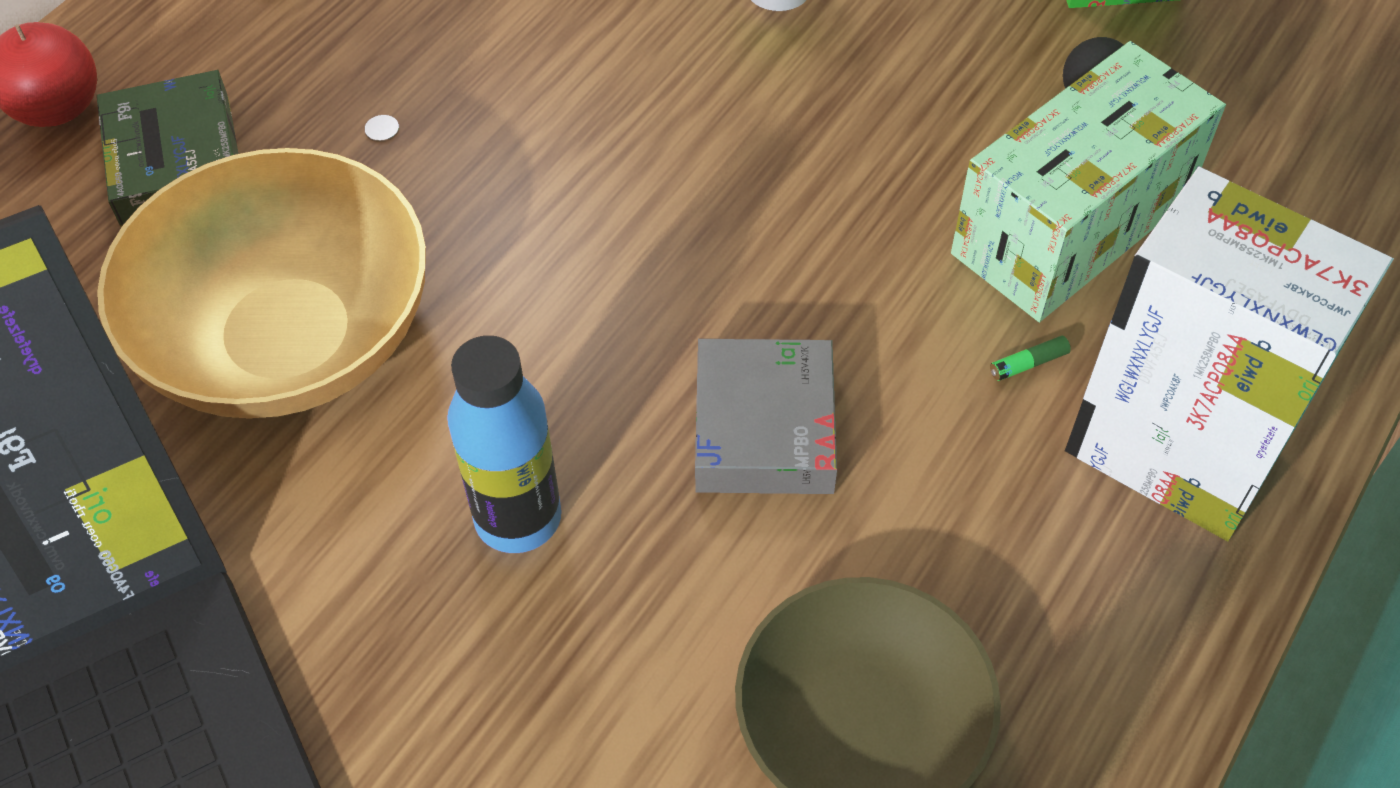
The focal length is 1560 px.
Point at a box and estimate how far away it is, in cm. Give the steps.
Position in the image: (1219, 348)
Opposite edges: (1121, 294), (1311, 400)
Size in the image = √((1311 − 1121)² + (400 − 294)²) = 218 px
True size ≈ 9.2 cm
Distance from the camera = focal length × true size / size in the image = 1560 × 9.2 / 218 = 65.8 cm
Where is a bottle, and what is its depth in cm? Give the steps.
Position in the image: (503, 447)
Opposite edges: (456, 455), (548, 432)
Size in the image = √((548 − 456)² + (455 − 432)²) = 95 px
True size ≈ 4.3 cm
Distance from the camera = focal length × true size / size in the image = 1560 × 4.3 / 95 = 70.6 cm
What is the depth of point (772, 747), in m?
0.704
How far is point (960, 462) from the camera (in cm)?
80.4
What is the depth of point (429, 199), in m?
0.905
